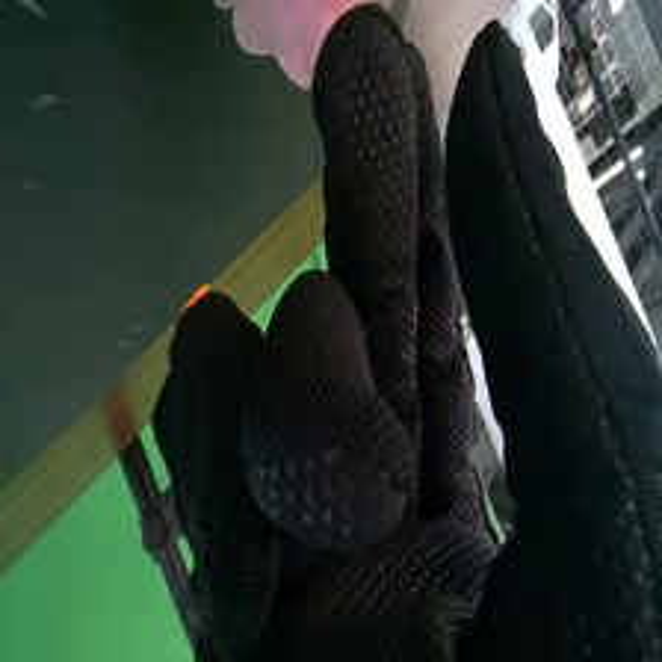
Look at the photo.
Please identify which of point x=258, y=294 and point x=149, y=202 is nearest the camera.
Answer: point x=149, y=202
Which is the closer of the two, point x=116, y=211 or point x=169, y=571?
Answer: point x=116, y=211
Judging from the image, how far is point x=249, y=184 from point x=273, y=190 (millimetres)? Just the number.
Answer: 26
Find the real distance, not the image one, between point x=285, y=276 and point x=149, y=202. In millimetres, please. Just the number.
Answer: 211
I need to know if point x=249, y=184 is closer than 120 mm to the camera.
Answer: no
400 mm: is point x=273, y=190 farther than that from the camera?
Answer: no
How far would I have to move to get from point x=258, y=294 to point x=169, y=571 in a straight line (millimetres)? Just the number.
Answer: 180
